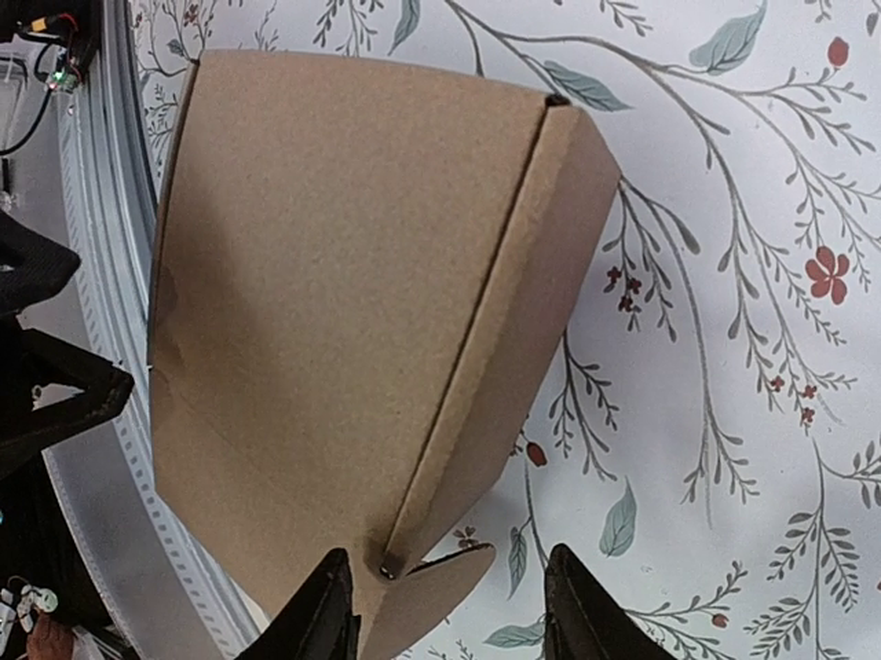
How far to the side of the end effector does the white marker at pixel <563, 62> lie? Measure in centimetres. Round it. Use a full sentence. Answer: I can't answer that: there isn't a white marker in the photo.
Sideways, where's the box at pixel <346, 275> compared to the fingertips? Measure in centimetres. Round it. Use a full sentence. Answer: The lateral move that lines the hand up with the box at pixel <346, 275> is 2 cm to the left.
